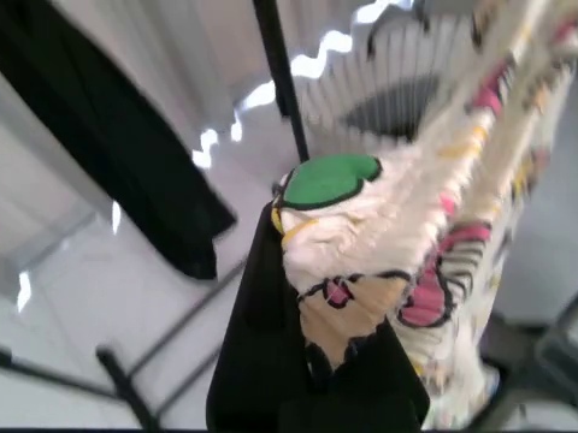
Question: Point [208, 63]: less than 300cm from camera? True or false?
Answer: True

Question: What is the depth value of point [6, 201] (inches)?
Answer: 44.0in

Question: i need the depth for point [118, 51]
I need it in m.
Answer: 1.083m

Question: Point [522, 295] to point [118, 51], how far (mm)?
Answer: 1251mm

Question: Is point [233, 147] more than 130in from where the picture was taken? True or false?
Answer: False

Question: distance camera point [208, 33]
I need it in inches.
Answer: 48.9in

